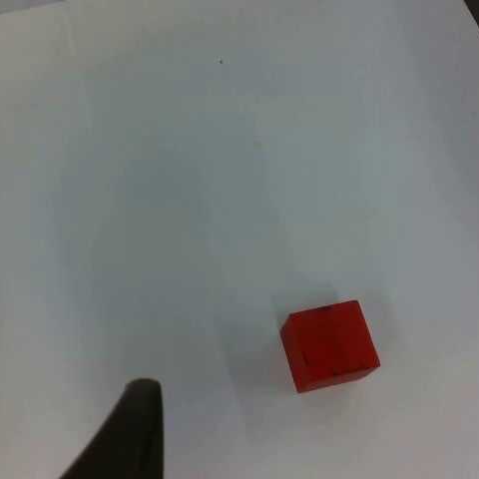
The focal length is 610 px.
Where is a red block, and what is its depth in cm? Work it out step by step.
Pixel: (330, 349)
Opposite edges: (287, 356), (369, 335)
Size in pixels = √((369 - 287)² + (356 - 335)²) = 85 px
Actual size ≈ 6.2 cm
Depth = focal length · actual size / size in pixels = 610 · 6.2 / 85 = 44.5 cm
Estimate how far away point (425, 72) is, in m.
0.56
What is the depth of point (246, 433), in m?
0.44
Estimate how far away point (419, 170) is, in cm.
52.1
